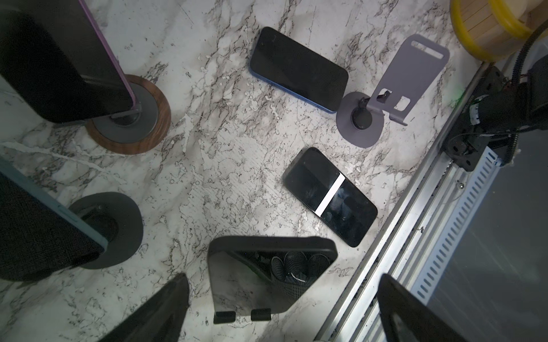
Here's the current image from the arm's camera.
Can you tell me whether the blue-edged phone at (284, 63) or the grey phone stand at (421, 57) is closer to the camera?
Should be the grey phone stand.
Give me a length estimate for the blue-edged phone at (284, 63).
I'd say 145 millimetres.
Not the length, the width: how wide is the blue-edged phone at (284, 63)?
Roughly 72 millimetres.
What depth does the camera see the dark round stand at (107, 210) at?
225 millimetres, roughly.
